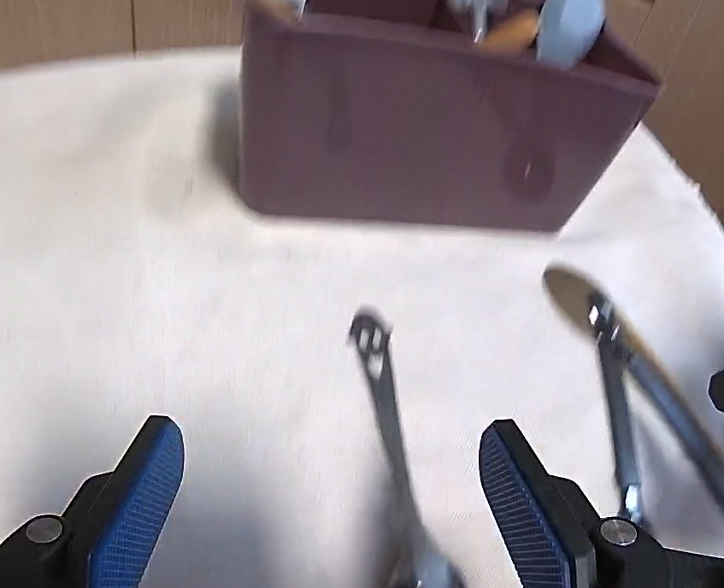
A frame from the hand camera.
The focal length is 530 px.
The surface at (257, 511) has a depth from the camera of 161 mm.
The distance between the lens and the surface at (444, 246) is 252 mm.
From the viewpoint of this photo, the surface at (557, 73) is 183 mm away.
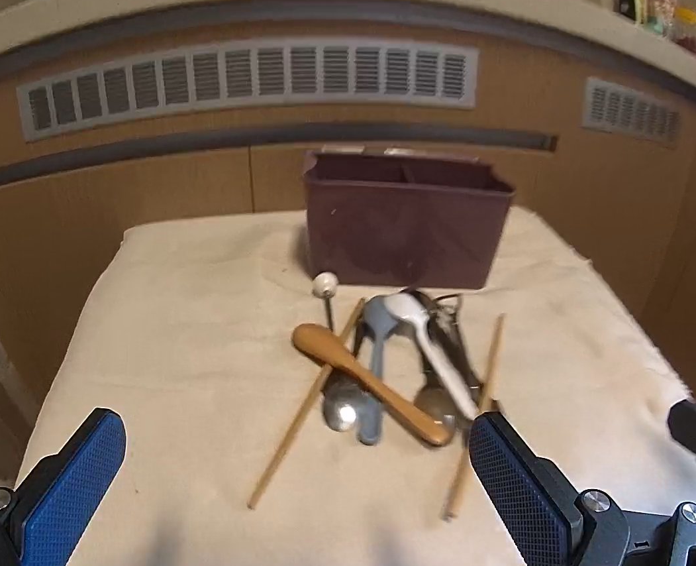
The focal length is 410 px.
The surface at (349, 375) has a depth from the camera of 284 mm.
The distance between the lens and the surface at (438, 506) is 207 mm.
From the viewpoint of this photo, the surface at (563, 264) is 421 mm away.
